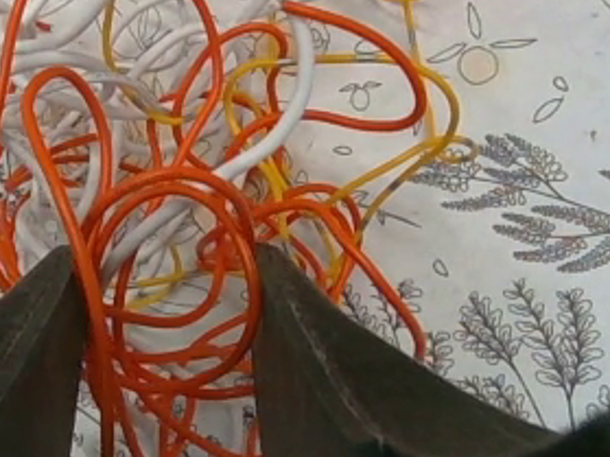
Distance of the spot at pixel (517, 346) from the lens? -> 19.5 centimetres
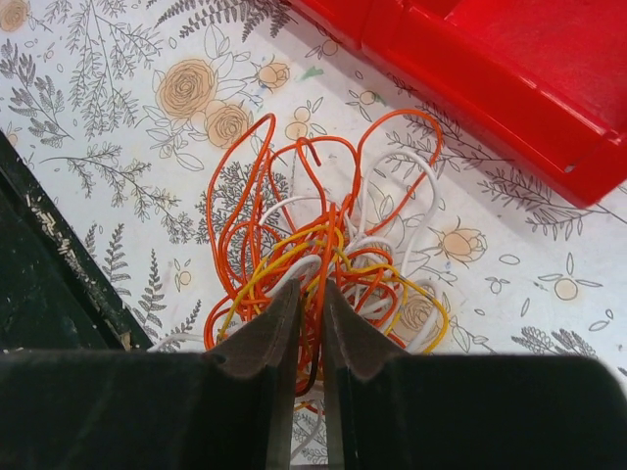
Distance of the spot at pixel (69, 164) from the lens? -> 24.9 centimetres
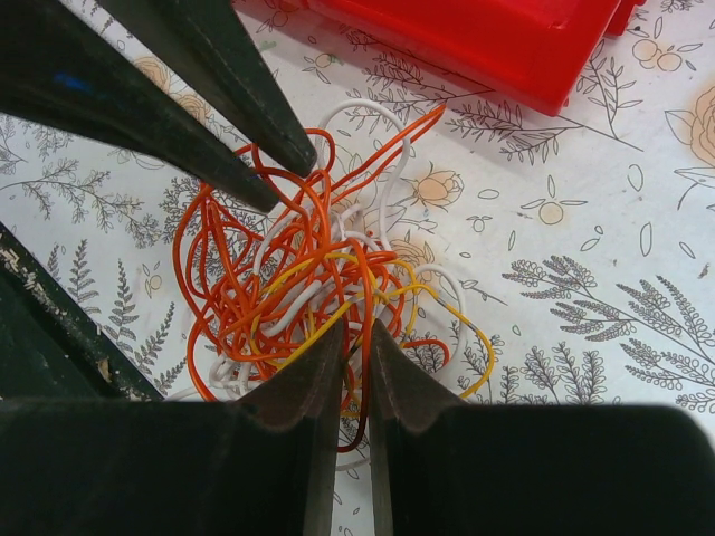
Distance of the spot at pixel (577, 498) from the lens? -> 3.0 centimetres
